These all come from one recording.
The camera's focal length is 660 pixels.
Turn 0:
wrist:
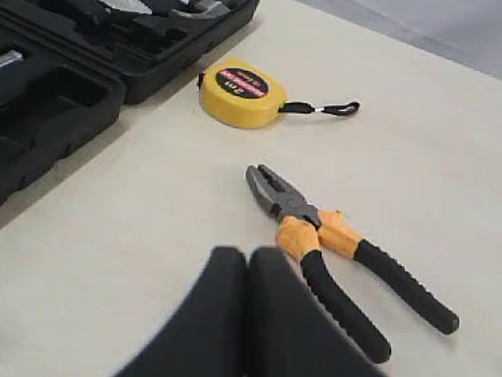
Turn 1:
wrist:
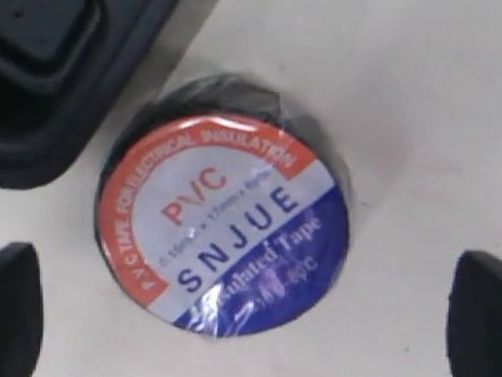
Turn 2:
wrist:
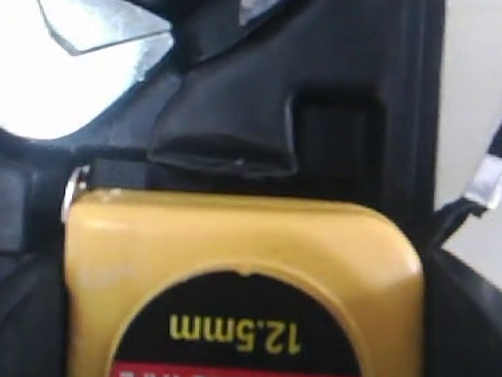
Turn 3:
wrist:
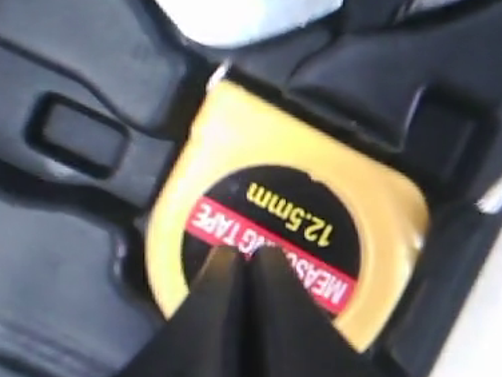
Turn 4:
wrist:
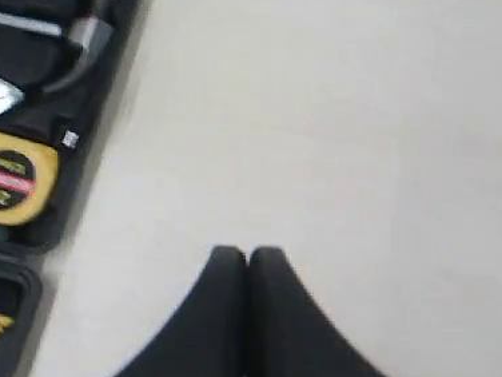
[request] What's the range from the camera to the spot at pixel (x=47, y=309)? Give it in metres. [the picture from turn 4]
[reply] Around 0.432 meters.
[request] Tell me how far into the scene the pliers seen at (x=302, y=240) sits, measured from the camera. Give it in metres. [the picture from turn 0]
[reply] Maybe 0.375 meters.
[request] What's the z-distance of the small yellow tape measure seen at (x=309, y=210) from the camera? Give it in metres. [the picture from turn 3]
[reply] 0.145 meters.
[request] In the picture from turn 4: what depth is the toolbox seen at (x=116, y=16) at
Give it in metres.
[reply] Its depth is about 0.446 meters.
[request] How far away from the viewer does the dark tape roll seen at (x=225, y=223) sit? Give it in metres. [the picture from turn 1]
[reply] Somewhere near 0.136 meters.
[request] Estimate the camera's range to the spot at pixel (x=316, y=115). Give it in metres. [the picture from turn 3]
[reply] Maybe 0.147 meters.
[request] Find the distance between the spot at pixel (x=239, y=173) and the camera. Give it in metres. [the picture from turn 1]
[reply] About 0.131 meters.
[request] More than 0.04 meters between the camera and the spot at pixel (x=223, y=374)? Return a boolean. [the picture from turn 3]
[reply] true
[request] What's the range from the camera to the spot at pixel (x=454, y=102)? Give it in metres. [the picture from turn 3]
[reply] 0.147 meters or so.
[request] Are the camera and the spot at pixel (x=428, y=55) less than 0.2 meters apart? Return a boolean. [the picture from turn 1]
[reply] true
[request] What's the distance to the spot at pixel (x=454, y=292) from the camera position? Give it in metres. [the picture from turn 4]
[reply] Its depth is about 0.447 meters.
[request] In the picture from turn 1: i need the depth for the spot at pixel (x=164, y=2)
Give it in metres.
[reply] Looks like 0.110 meters.
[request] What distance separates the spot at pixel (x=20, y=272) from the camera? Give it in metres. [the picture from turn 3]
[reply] 0.149 meters.
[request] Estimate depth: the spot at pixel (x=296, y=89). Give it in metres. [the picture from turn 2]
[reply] Maybe 0.127 meters.
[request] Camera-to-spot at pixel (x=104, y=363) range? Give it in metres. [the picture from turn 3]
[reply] 0.152 meters from the camera.
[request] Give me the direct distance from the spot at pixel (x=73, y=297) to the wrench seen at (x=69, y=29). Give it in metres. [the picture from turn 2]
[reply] Looks like 0.053 meters.
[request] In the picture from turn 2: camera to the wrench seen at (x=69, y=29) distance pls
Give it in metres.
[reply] It's roughly 0.127 meters from the lens.
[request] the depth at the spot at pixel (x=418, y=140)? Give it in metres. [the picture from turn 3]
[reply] 0.150 meters or so.
